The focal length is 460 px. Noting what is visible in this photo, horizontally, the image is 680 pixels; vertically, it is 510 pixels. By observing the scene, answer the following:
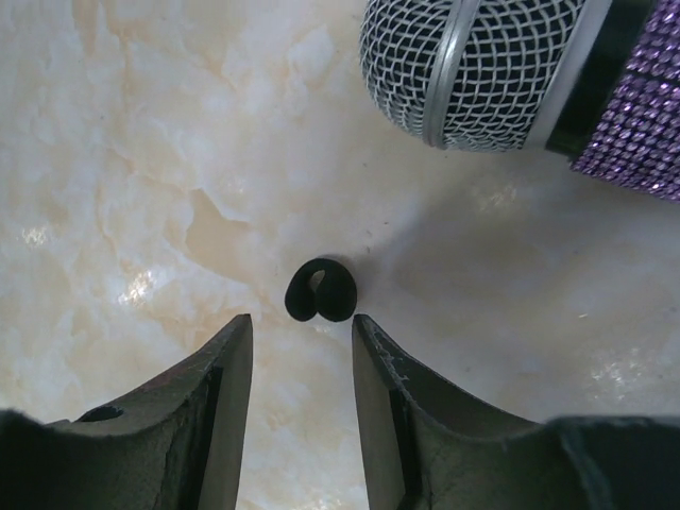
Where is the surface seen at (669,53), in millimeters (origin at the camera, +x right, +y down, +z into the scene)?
(60, -36, 86)

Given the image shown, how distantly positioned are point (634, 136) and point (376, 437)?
0.078 m

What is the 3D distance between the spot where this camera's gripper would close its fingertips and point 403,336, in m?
0.037

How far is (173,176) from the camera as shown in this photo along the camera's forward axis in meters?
0.188

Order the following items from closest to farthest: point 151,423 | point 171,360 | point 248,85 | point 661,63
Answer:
point 151,423 → point 661,63 → point 248,85 → point 171,360

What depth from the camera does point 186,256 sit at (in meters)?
0.193

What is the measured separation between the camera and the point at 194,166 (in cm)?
18.3

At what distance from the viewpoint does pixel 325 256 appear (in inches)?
6.59

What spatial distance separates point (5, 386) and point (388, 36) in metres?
0.295

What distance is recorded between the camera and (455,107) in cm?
10.2

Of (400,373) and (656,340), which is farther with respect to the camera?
(656,340)

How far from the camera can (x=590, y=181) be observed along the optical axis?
13.2cm

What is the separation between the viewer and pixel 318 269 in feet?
0.542

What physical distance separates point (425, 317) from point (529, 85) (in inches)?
3.28

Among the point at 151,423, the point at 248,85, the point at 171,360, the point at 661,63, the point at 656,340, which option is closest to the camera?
the point at 151,423

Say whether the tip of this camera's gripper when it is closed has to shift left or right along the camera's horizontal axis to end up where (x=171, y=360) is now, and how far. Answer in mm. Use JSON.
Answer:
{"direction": "left", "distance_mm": 65}

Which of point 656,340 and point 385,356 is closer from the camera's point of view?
point 385,356

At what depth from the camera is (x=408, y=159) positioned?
0.150 meters

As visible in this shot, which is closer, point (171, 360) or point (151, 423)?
point (151, 423)

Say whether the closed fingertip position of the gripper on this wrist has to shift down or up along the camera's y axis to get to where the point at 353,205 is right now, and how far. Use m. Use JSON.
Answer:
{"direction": "up", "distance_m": 0.039}

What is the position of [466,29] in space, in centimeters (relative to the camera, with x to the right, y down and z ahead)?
(2.5, -4.4, 9.1)

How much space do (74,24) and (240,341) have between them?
0.175 m

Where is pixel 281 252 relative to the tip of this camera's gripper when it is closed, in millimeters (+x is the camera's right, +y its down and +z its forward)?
(-10, -23, 26)

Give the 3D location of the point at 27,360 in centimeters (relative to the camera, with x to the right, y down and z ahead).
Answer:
(-17.9, 6.0, 25.1)

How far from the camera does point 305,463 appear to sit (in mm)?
186

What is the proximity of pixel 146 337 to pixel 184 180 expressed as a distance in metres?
0.078

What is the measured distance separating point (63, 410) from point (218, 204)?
16.3 cm
